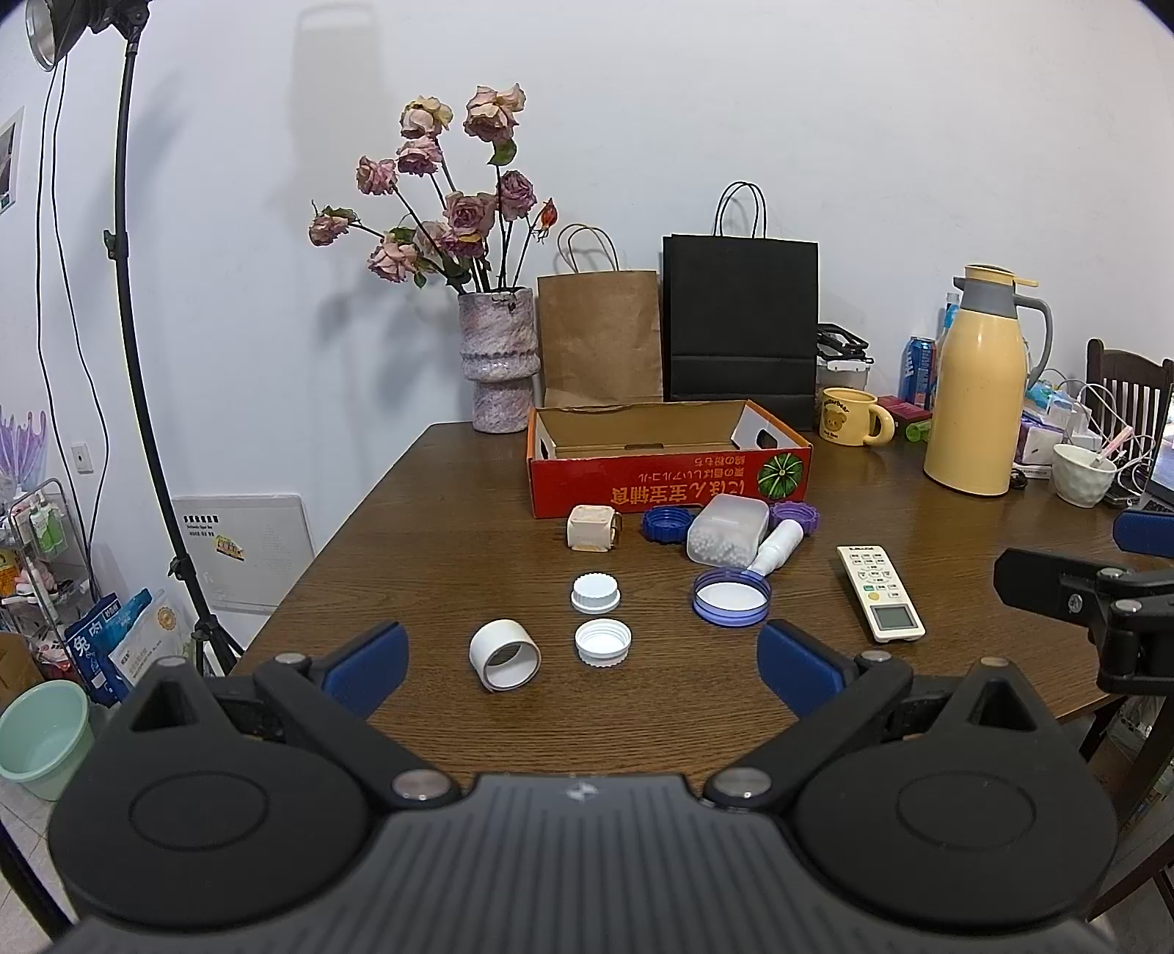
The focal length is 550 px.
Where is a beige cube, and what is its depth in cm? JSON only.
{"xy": [591, 529], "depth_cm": 53.5}
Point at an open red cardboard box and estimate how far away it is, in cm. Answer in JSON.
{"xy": [665, 481], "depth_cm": 60.8}
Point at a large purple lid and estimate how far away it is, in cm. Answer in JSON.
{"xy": [732, 596], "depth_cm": 45.5}
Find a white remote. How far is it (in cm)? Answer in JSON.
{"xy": [879, 591], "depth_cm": 42.0}
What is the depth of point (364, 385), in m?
1.015
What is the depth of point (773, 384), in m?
0.877
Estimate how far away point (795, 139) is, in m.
0.804
